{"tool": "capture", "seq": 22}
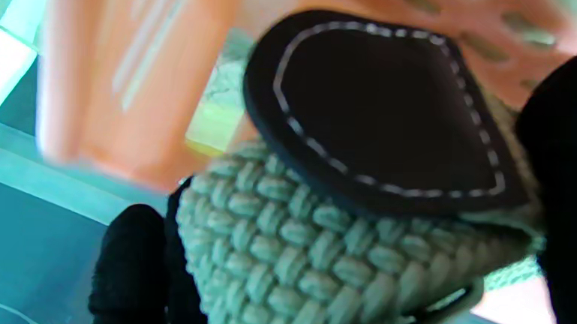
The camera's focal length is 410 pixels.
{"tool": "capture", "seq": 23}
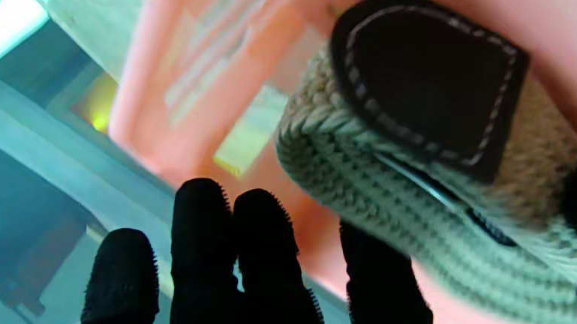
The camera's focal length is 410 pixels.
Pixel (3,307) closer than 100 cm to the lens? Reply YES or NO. YES.
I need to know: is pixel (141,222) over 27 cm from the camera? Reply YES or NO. YES.
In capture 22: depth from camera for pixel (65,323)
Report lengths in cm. 49.8
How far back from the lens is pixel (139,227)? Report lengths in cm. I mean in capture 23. 51.6
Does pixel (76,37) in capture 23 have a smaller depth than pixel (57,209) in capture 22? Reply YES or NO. YES.
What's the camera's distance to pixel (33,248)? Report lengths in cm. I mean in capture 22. 52.8
